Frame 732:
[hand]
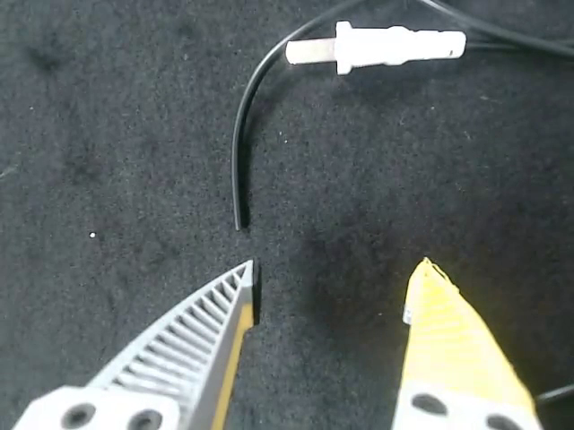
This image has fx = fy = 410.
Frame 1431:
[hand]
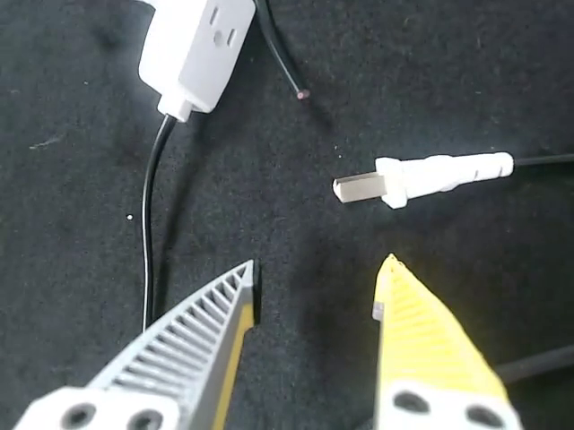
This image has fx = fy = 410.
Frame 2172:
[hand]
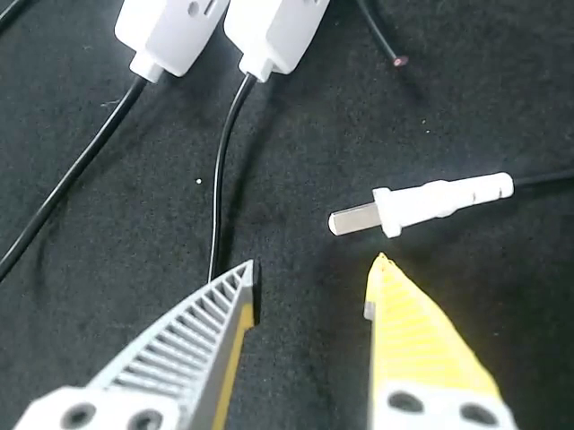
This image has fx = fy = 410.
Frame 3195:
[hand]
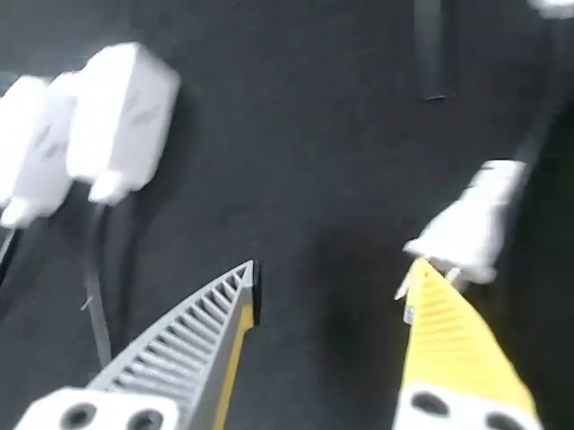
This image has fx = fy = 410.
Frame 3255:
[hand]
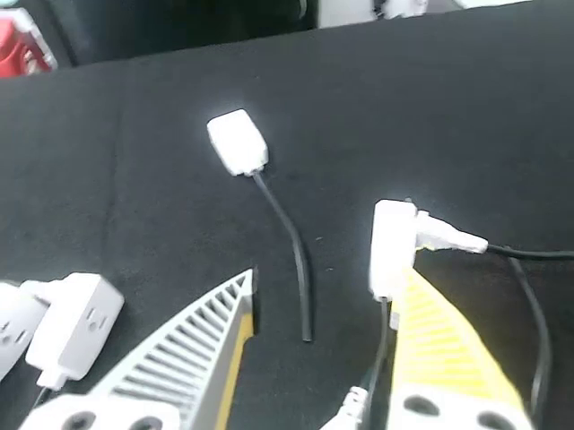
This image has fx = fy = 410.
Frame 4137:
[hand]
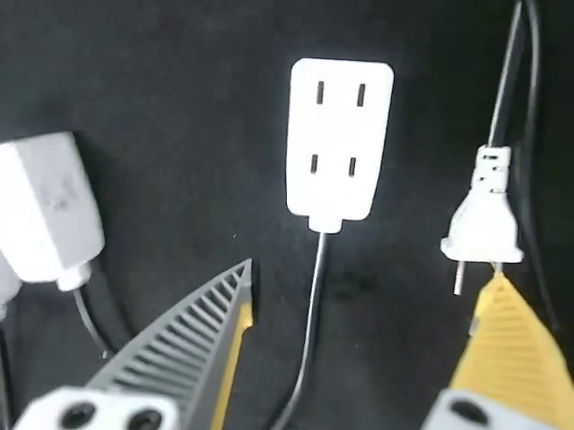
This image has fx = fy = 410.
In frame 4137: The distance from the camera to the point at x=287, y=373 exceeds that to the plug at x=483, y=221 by 1.8 in.
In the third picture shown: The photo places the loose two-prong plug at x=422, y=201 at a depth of 4.7 in.
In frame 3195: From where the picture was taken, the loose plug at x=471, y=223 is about 5.1 in away.
